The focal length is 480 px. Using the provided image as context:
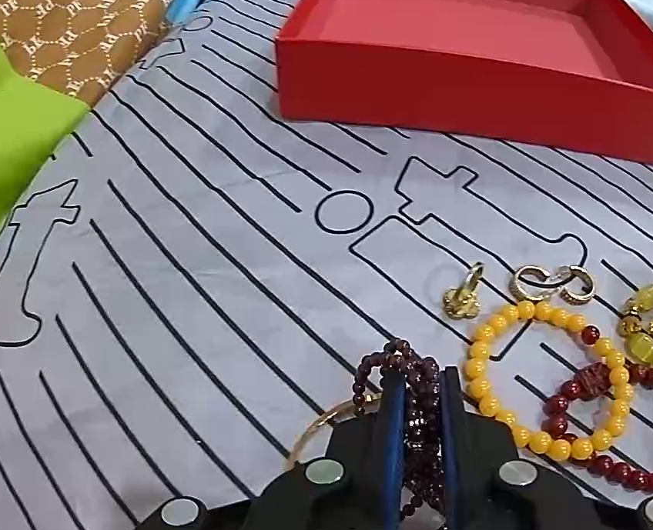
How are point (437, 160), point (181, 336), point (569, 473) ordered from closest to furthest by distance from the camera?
1. point (569, 473)
2. point (181, 336)
3. point (437, 160)

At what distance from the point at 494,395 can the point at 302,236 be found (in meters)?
0.10

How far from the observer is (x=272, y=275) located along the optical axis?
0.19 metres

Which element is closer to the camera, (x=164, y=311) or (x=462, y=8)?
(x=164, y=311)

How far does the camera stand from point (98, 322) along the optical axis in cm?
17.7

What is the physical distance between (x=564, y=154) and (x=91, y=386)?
0.26m

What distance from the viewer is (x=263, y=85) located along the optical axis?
0.898 ft

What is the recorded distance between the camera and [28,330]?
0.17m

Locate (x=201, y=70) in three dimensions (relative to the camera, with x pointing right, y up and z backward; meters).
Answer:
(-0.087, 0.125, -0.287)

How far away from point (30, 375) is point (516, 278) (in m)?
0.20

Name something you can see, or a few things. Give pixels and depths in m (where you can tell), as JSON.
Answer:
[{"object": "purple bead bracelet", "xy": [413, 403]}, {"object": "dark red bead bracelet", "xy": [640, 435]}, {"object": "yellow bead bracelet", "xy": [546, 381]}, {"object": "grey bedsheet", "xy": [173, 297], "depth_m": 0.183}, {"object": "red tray", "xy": [482, 95], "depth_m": 0.217}]

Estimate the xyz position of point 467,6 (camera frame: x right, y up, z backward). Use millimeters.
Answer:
(113, 226, -354)

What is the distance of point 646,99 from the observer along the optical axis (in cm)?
19.3

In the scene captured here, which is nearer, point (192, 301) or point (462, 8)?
point (192, 301)

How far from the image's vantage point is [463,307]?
0.17 meters

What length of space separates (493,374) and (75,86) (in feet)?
1.05

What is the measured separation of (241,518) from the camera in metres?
0.07

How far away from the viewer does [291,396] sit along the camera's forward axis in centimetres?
15.9
